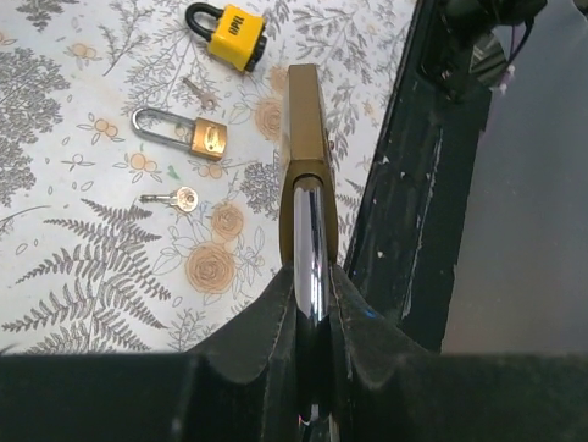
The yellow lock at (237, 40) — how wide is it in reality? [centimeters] Roughly 4.6 cm.
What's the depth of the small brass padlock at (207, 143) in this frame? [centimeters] Its depth is about 38.4 cm.
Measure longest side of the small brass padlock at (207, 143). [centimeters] Somewhere around 7.5 cm.
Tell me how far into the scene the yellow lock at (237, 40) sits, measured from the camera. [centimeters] I'd say 39.6 cm.
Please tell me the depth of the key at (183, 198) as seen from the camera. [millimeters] Roughly 375 mm from the viewpoint.
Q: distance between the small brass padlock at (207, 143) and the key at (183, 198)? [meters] It comes to 0.048 m.
